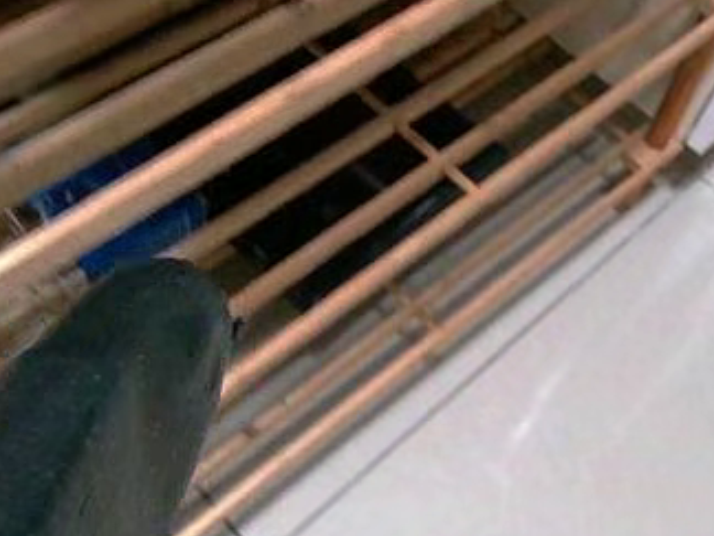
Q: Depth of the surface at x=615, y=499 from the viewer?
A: Depth: 74.7cm.
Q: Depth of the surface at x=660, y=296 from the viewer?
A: Depth: 83.5cm.
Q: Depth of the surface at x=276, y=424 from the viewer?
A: Depth: 75.2cm.
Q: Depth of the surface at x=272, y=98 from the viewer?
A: Depth: 34.4cm.
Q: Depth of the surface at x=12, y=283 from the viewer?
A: Depth: 29.4cm.
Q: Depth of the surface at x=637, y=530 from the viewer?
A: Depth: 73.5cm.
